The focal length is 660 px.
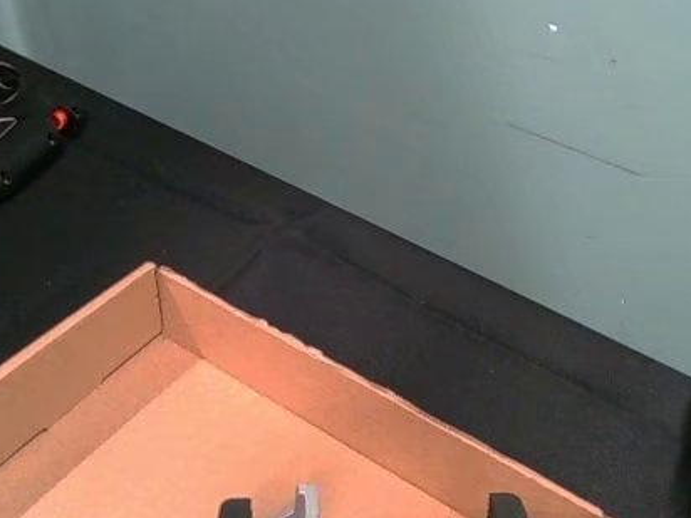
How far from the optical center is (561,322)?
1.108ft

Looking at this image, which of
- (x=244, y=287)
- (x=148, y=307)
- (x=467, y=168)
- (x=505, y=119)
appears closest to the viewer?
(x=148, y=307)

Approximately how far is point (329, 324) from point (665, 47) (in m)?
0.36

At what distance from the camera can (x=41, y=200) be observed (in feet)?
1.17

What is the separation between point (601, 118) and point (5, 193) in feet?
1.48

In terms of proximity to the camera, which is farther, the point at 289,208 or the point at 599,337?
the point at 289,208

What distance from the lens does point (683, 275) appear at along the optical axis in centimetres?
58.6

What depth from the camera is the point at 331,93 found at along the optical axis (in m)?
0.69

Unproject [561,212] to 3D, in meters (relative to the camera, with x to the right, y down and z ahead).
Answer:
(0.198, -0.043, 0.619)

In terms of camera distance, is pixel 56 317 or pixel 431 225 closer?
pixel 56 317

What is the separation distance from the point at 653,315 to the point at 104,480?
1.778 feet

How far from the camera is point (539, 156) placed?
1.971 ft

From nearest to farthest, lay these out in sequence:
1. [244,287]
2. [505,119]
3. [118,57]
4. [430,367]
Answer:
[430,367], [244,287], [505,119], [118,57]

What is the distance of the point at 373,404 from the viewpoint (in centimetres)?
24.4

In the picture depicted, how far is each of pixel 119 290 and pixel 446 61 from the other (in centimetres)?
43.1

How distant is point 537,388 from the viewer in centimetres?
30.4

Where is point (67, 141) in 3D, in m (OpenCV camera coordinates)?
(-0.169, -0.071, 0.398)

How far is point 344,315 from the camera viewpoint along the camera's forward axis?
32.1 cm

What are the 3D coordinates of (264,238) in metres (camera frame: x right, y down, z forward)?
(-0.044, -0.011, 0.356)

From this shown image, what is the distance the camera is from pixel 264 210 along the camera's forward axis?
14.69 inches

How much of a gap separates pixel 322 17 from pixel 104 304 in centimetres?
47.3

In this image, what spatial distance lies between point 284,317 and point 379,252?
0.07m

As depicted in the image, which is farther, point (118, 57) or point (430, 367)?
point (118, 57)
